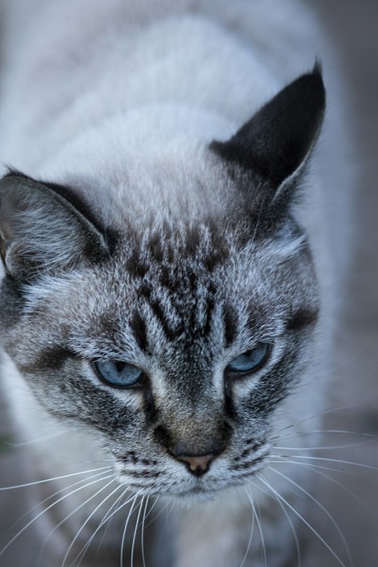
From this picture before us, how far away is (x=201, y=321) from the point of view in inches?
76.8

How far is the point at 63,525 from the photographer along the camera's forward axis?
2415mm

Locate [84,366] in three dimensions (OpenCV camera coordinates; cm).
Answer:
(-18, 14, 201)

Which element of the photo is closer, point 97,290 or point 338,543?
point 97,290

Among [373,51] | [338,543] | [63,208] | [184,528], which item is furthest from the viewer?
[373,51]

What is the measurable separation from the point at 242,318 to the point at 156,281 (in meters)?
0.16

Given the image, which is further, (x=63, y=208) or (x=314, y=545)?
(x=314, y=545)

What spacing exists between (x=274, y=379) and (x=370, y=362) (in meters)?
1.75

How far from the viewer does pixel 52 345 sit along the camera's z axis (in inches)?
80.7

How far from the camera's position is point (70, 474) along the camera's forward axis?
211 cm

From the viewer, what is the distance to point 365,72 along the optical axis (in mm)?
5540

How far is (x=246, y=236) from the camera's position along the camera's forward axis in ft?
6.74

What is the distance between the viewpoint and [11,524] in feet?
10.9

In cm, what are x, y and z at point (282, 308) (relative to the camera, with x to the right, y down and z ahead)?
(16, 4, 206)

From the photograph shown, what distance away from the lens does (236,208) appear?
2.05m

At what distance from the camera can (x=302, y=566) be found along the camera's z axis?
242 cm

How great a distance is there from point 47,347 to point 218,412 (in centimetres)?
33

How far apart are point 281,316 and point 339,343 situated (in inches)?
23.7

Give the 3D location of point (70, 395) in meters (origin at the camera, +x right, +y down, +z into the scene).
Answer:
(-0.21, 0.19, 2.05)

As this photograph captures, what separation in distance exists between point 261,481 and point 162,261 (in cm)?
45

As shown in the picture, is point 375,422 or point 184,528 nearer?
point 184,528

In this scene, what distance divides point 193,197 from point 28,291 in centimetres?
34

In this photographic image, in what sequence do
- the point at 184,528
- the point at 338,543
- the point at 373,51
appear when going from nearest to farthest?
the point at 184,528, the point at 338,543, the point at 373,51
